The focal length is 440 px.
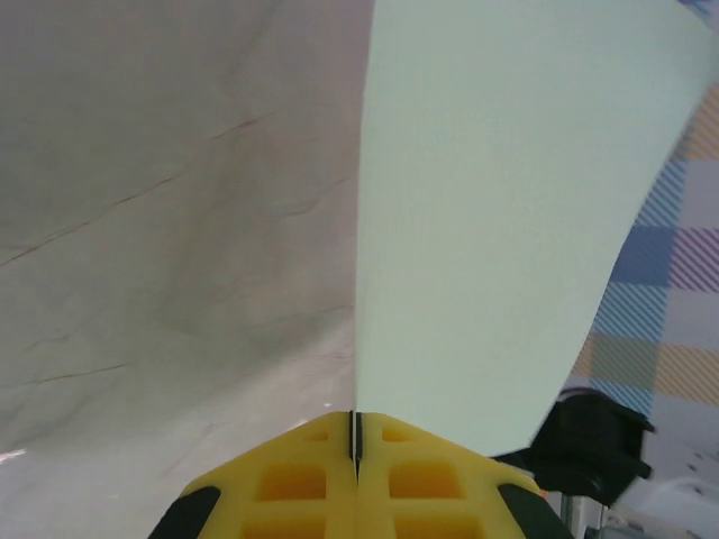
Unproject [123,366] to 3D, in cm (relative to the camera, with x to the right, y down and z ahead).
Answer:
(-8.0, 3.3, 15.3)

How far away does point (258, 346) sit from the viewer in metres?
0.205

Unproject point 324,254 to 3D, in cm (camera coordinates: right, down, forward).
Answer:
(-1.5, -0.9, 23.7)

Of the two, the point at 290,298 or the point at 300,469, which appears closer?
the point at 300,469

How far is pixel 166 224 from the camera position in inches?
6.30

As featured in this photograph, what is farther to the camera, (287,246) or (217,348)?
(287,246)

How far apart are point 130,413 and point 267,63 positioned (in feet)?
0.495

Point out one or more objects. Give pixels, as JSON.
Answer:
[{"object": "sheet", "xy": [506, 225]}]

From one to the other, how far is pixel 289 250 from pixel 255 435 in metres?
0.090

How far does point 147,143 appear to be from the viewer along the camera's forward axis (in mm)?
150

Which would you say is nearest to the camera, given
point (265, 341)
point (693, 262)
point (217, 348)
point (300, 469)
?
point (300, 469)

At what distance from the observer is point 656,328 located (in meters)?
0.640

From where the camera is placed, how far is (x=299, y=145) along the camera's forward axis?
21.1 cm

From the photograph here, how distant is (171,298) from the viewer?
0.165 metres

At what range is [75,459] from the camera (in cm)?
14.3

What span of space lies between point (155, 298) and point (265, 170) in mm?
73

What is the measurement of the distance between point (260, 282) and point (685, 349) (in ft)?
2.241

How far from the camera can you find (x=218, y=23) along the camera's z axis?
0.549 feet
